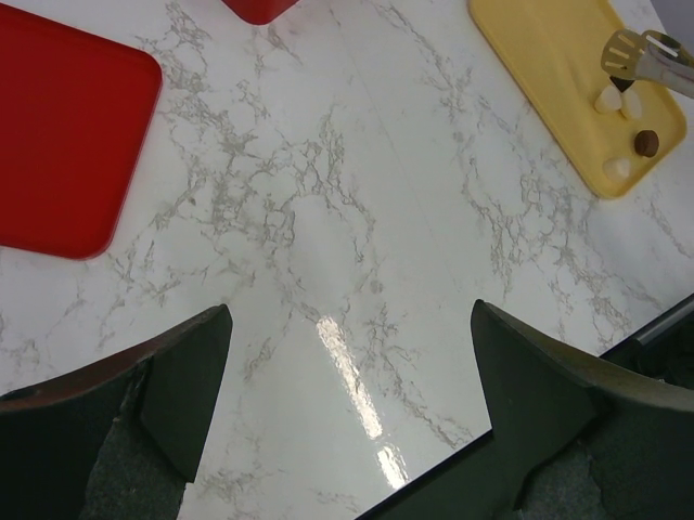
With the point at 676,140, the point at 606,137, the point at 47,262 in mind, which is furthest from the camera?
the point at 676,140

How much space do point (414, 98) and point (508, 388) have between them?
0.397 metres

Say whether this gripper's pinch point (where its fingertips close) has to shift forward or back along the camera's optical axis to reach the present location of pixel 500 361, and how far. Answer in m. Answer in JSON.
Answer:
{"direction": "back", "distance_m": 0.031}

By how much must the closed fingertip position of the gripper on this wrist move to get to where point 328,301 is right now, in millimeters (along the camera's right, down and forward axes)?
(-20, 17, 227)

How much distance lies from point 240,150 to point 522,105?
33.5 centimetres

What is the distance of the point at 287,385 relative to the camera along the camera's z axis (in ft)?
1.152

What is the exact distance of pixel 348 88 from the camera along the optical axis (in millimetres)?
427

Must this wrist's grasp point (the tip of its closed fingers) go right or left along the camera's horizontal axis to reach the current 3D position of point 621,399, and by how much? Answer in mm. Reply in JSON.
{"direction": "right", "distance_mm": 44}

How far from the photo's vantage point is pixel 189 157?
0.362 m

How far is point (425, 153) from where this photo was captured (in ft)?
1.446

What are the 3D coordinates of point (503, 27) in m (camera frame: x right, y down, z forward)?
(0.183, -0.285, 0.512)

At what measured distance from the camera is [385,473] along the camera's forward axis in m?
0.362

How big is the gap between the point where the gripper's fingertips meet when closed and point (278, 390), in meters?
0.225

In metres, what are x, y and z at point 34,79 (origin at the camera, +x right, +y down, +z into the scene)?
(-0.252, -0.144, 0.332)

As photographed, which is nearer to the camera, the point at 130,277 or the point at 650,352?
the point at 130,277

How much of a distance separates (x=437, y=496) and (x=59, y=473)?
369 millimetres

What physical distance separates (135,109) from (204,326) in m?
0.306

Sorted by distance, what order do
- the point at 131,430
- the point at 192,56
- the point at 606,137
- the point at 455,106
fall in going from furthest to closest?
the point at 606,137 → the point at 455,106 → the point at 192,56 → the point at 131,430

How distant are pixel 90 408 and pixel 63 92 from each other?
14.32 inches

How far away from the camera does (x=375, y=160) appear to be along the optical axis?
16.54 inches

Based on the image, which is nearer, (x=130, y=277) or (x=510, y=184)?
(x=130, y=277)

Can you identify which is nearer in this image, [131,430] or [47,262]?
[131,430]

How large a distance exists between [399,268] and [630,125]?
1.306ft

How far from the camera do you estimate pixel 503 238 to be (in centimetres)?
45.1

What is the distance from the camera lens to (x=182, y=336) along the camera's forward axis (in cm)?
10.9

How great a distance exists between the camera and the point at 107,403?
0.247ft

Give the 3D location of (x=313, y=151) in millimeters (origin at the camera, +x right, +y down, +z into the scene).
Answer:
(-37, -104, 401)
